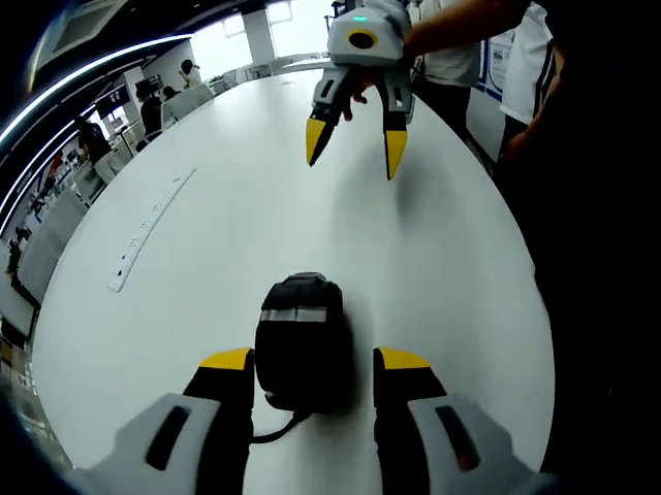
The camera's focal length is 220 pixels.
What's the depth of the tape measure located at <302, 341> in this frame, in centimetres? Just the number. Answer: 8.8
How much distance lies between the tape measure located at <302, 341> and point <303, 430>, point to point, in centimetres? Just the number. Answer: 10.3
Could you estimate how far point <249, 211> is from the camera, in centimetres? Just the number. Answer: 27.0
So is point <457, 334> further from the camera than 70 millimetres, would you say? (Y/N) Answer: Y.
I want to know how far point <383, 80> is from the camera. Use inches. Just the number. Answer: 6.9
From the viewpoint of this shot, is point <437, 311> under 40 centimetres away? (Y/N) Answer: Y.
